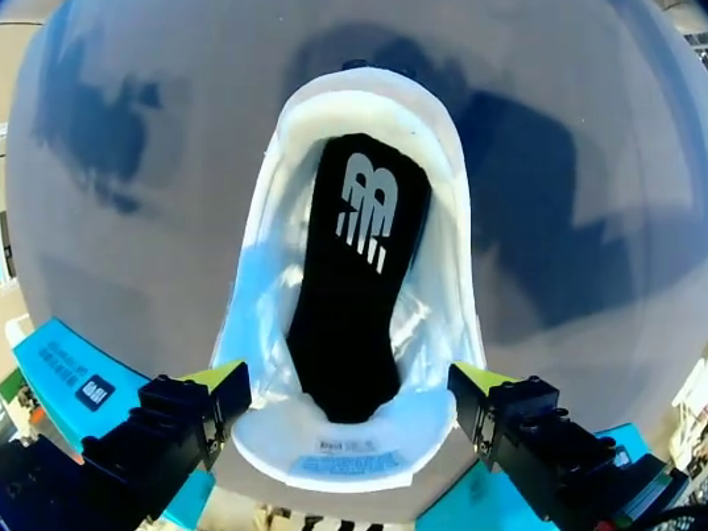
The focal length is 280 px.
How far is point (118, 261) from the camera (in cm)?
22.6
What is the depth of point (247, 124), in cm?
17.0
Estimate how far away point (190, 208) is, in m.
0.20
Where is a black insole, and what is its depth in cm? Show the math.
Location: (352, 281)
Opposite edges: (303, 270), (401, 286)
Apparent size = √((401 − 303)² + (286 − 270)²) = 99 px
True size ≈ 5.4 cm
Depth = focal length × true size ÷ apparent size = 280 × 5.4 ÷ 99 = 15.3 cm
